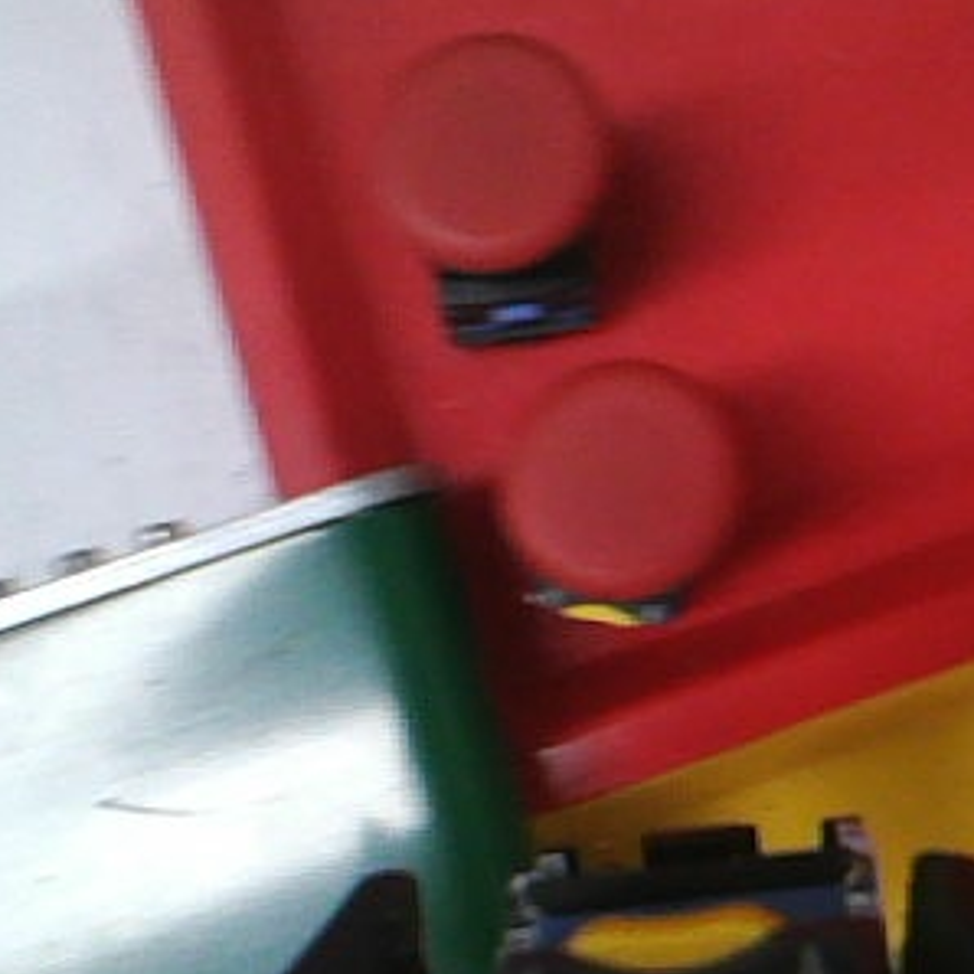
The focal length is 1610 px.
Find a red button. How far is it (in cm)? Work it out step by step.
Position in the image: (495, 135)
Endpoints: (440, 50), (544, 257)
Span in the image = sqrt((544 - 440)^2 + (257 - 50)^2) = 232 px
True span ≈ 3.7 cm
Distance from the camera = focal length * true span / span in the image = 1610 * 3.7 / 232 = 25.7 cm
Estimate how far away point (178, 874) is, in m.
0.25
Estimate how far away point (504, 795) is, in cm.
26.2
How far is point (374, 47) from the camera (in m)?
0.34
